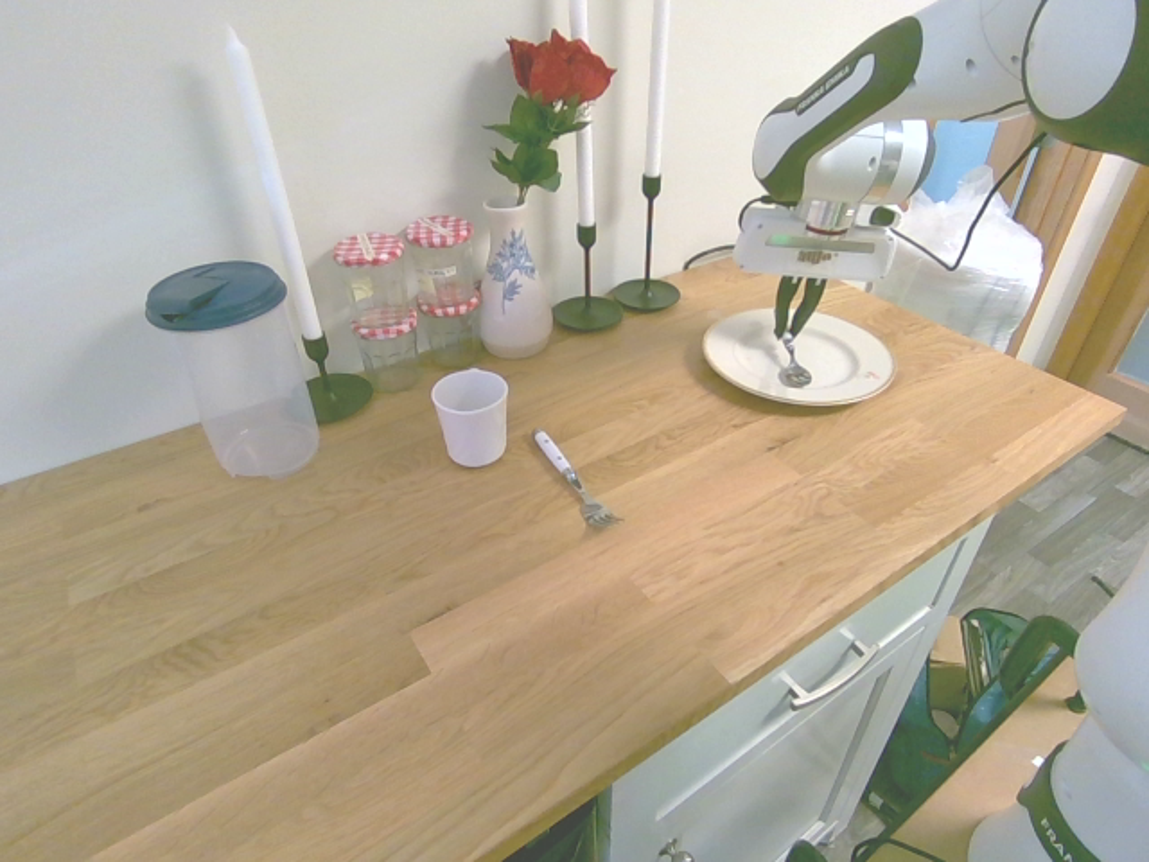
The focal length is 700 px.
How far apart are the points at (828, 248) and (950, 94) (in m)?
0.354
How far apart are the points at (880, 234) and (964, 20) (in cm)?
37.2
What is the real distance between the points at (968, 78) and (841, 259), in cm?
38.1
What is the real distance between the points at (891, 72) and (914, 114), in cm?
4.1
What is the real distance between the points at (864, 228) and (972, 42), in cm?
36.2
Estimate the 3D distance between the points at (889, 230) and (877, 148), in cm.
18.7
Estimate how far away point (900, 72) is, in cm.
53.7
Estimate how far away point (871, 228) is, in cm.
85.2
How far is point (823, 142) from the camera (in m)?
0.640
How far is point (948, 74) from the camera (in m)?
0.519
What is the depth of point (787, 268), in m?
0.893
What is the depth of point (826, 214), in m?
0.825
